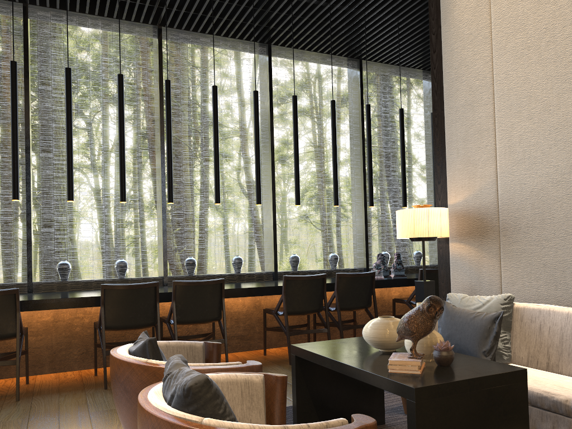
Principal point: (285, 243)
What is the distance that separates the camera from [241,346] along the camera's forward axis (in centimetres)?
526

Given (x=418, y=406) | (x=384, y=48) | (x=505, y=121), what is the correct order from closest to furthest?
(x=418, y=406), (x=505, y=121), (x=384, y=48)

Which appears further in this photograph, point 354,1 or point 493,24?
point 354,1

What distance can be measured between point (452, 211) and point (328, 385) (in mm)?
1760

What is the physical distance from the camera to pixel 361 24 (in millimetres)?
6305

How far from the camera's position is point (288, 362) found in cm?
466

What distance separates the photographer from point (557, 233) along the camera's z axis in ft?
9.72

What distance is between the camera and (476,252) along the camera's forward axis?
3.54 metres

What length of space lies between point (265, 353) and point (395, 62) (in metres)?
5.08

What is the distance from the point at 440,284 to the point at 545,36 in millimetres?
1825

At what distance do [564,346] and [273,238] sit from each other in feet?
14.8

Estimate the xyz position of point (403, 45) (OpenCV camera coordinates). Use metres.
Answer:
(1.65, -2.80, 6.99)

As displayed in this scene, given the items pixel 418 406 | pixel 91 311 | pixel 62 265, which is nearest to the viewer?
pixel 418 406

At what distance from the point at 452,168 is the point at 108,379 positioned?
3.31 m

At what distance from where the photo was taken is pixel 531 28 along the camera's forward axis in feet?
10.2

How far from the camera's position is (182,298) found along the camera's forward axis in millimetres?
4261

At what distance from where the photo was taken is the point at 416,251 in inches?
310

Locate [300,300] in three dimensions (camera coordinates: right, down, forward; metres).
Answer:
(0.14, 0.54, 4.74)

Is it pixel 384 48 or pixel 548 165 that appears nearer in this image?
pixel 548 165

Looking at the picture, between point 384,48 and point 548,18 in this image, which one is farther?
point 384,48

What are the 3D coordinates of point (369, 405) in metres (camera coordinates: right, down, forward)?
(0.48, 0.94, 2.86)

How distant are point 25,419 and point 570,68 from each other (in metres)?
3.98

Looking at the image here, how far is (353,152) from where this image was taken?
293 inches
